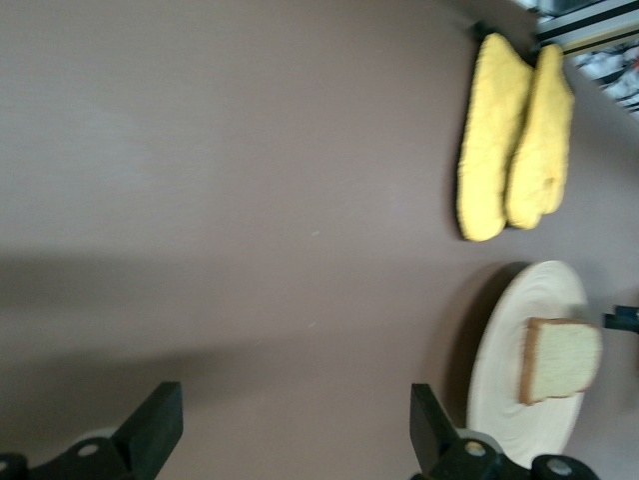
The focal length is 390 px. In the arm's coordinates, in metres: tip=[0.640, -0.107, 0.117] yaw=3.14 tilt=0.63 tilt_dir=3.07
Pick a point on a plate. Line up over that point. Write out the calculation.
Plate: at (508, 401)
Where the gripper would land: (200, 318)
Error right in the image: about 0.388 m
Error up in the image: about -0.190 m
Image right, in the arm's axes = (cos(yaw), sin(yaw)) = (cos(3.14), sin(3.14)) = (-1.000, 0.002)
Image up, in the arm's axes = (-sin(yaw), cos(yaw)) = (-0.002, -1.000)
Move = error right * image right + error up * image up = 0.388 * (-1.000, 0.002) + (-0.190) * (-0.002, -1.000) = (-0.388, 0.191) m
Target = tip + move = (0.640, -0.107) + (-0.388, 0.191) = (0.252, 0.084) m
Length of the move = sqrt((-0.388)^2 + 0.191^2) = 0.432 m
Lined up already (within 0.02 m)? 0.432 >= 0.02, so no
